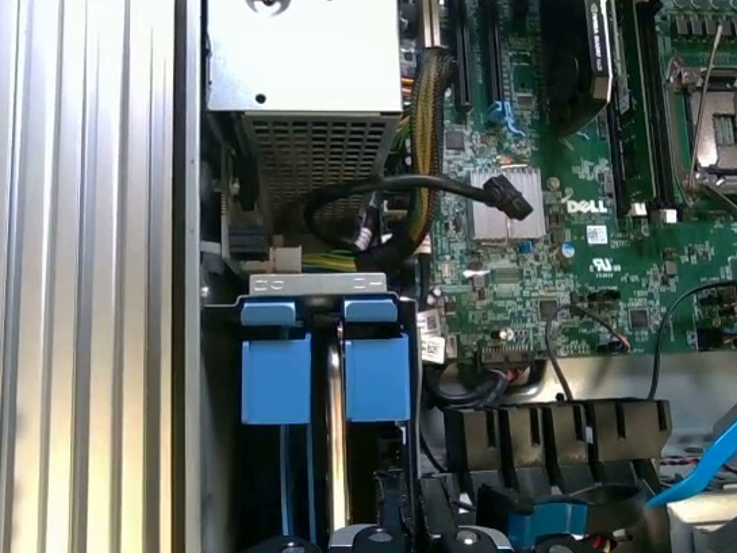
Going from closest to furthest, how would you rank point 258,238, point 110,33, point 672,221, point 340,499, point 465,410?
point 340,499, point 258,238, point 465,410, point 672,221, point 110,33

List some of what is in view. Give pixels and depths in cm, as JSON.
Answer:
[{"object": "disk", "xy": [379, 383], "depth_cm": 17.1}]

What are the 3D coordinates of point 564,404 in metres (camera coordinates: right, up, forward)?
(0.091, -0.059, 0.244)

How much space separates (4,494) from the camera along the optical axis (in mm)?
298

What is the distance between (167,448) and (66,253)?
0.134 metres

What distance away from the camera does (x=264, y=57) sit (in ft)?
0.570

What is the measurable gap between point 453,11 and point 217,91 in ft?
0.748

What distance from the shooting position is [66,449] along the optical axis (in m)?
0.306

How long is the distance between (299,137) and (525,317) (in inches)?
7.60

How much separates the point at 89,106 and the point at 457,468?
0.310 meters

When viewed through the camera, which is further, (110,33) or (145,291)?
(110,33)

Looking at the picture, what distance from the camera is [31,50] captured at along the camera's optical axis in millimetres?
340

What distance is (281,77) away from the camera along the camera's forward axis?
0.568 ft

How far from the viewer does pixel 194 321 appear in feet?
0.508

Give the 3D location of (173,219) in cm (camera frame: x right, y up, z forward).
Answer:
(-5.9, 1.7, 16.0)

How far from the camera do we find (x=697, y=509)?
0.235m

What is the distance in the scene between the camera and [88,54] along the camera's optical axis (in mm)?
344
